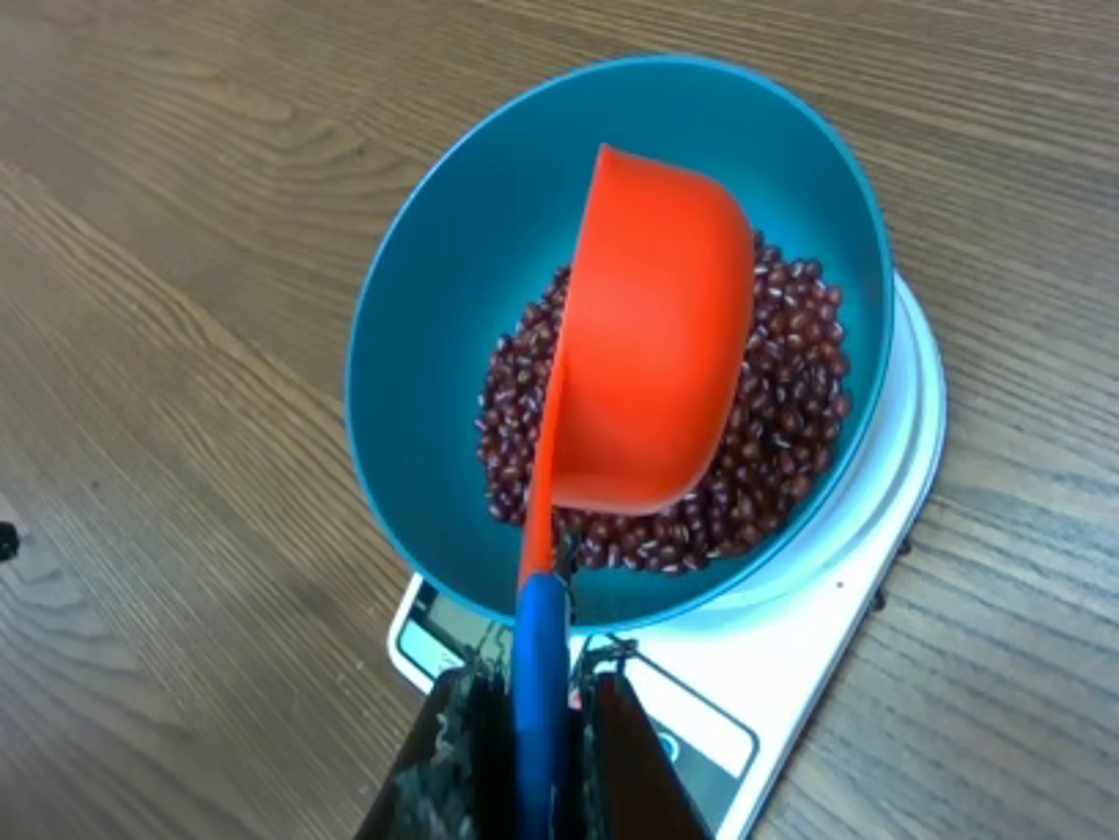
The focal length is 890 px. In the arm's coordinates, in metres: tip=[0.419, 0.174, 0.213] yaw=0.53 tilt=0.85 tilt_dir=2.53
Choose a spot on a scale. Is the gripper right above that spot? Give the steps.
Scale: at (730, 665)
Spot straight below the gripper: (861, 699)
Error right in the image ≈ -0.036 m
Error up in the image ≈ 0.010 m
Image right, in the arm's axes = (cos(yaw), sin(yaw)) = (cos(0.53), sin(0.53)) = (0.863, 0.506)
Image up, in the arm's axes = (-sin(yaw), cos(yaw)) = (-0.506, 0.863)
Move = error right × image right + error up × image up = -0.036 × (0.863, 0.506) + 0.010 × (-0.506, 0.863) = (-0.036, -0.010) m
Goal = tip + move = (0.419, 0.174) + (-0.036, -0.010) = (0.383, 0.164) m
Length of the move = √((-0.036)² + (-0.010)²) = 0.037 m
Lined up (within 0.02 m)? 0.037 ≥ 0.02, so no
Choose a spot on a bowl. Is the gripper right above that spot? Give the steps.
Bowl: at (684, 108)
Spot straight below the gripper: (861, 699)
Error right in the image ≈ -0.022 m
Error up in the image ≈ 0.170 m
Image right, in the arm's axes = (cos(yaw), sin(yaw)) = (cos(0.53), sin(0.53)) = (0.863, 0.506)
Image up, in the arm's axes = (-sin(yaw), cos(yaw)) = (-0.506, 0.863)
Move = error right × image right + error up × image up = -0.022 × (0.863, 0.506) + 0.170 × (-0.506, 0.863) = (-0.105, 0.136) m
Goal = tip + move = (0.419, 0.174) + (-0.105, 0.136) = (0.314, 0.310) m
Length of the move = √((-0.105)² + 0.136²) = 0.172 m
Lined up (within 0.02 m)? 0.172 ≥ 0.02, so no
